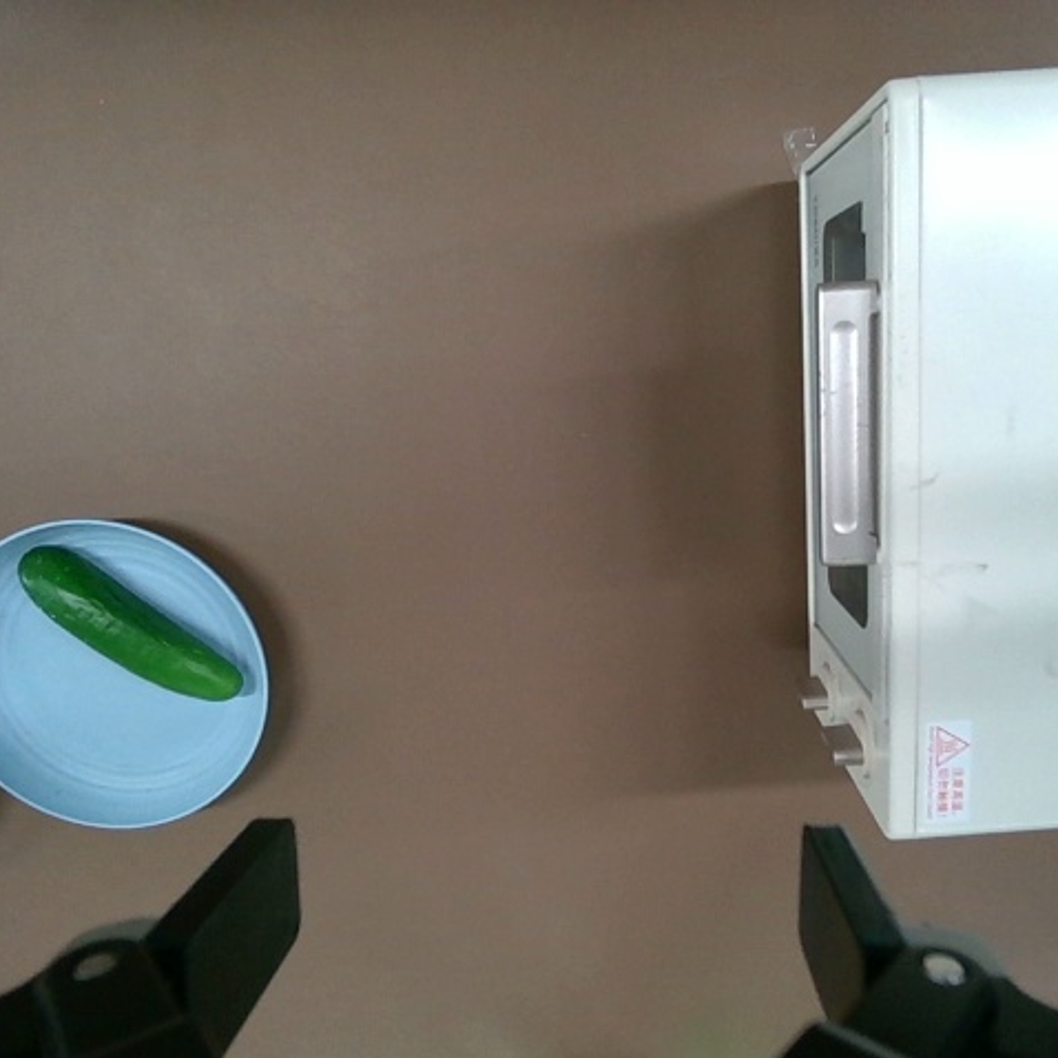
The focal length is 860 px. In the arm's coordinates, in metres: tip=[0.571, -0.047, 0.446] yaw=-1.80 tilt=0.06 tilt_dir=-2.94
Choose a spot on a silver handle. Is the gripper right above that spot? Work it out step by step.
Silver handle: pixel (846, 308)
Going straight down, the gripper lands at: (590, 490)
Gap right in the image ≈ 0.122 m
Gap up in the image ≈ 0.107 m
Image right, in the arm's axes = (cos(yaw), sin(yaw)) = (cos(-1.80), sin(-1.80)) = (-0.227, -0.974)
Image up, in the arm's axes = (-sin(yaw), cos(yaw)) = (0.974, -0.227)
Move = gap right × image right + gap up × image up = 0.122 × (-0.227, -0.974) + 0.107 × (0.974, -0.227) = (0.077, -0.143) m
Target = tip + move = (0.571, -0.047) + (0.077, -0.143) = (0.648, -0.190) m
Length of the move = √(0.077² + (-0.143)²) = 0.162 m
Lined up (within 0.02 m)? 0.162 ≥ 0.02, so no
